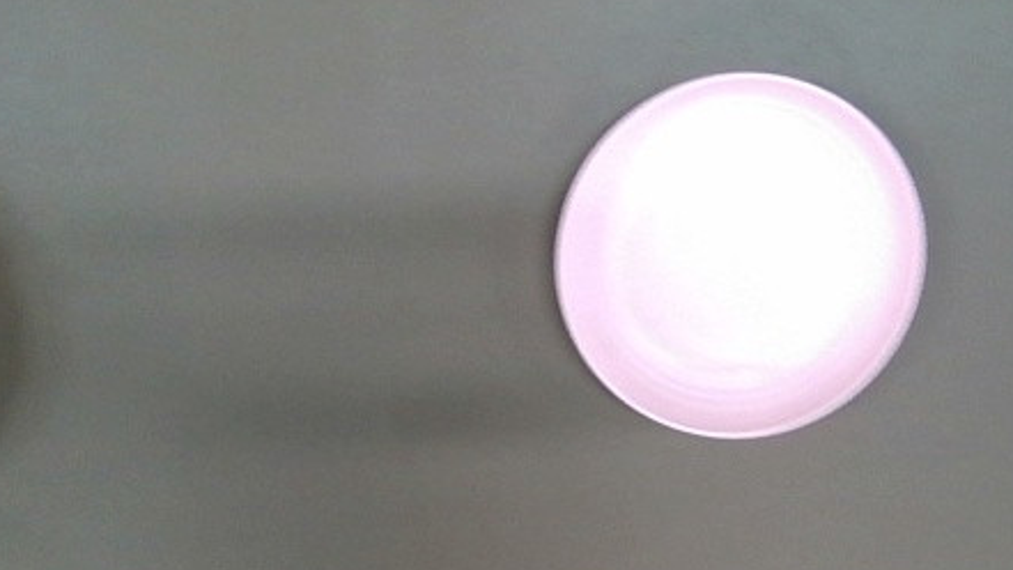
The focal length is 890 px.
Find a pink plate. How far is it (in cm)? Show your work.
Position in the image: (743, 228)
Opposite edges: (557, 256), (924, 256)
Size in pixels = 924 - 557 = 367 px
Real size: about 20.0 cm
Depth = focal length * real size / size in pixels = 890 * 20.0 / 367 = 48.5 cm
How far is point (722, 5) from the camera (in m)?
0.46
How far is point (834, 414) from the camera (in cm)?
53.4
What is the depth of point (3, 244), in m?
0.50
